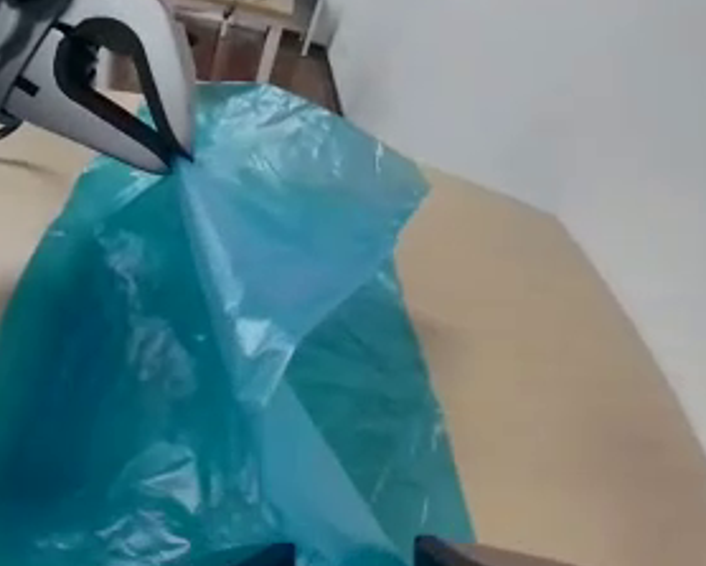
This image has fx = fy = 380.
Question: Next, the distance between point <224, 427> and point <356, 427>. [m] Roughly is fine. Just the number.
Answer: 0.08

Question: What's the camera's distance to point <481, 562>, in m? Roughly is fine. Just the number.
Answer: 0.08

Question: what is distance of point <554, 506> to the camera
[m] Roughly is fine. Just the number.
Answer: 0.23

